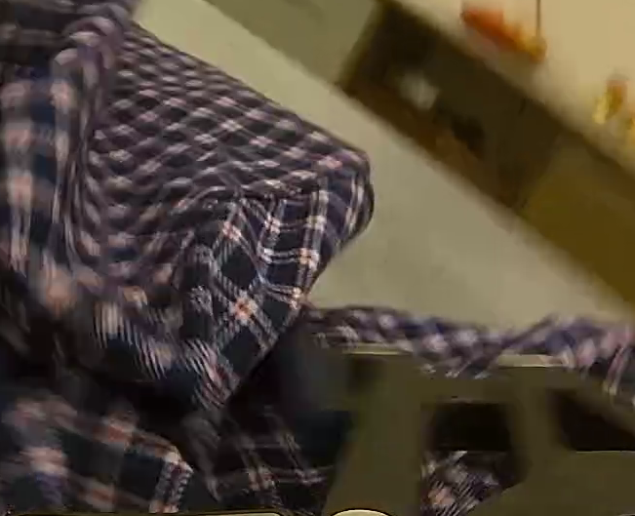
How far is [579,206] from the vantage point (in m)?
1.35

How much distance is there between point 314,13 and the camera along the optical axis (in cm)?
156.3

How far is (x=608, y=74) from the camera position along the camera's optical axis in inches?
62.77

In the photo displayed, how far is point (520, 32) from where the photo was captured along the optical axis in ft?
5.19

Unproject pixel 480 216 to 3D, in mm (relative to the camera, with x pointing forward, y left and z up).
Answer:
(532, -121, 29)

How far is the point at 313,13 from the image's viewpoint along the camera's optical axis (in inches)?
61.53

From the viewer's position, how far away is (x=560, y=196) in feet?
4.49

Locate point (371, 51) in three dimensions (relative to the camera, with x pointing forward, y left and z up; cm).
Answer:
(155.5, -12.6, 44.5)

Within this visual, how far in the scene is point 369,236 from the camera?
412 millimetres

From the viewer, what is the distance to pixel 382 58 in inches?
63.21

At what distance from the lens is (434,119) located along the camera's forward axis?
1616 mm
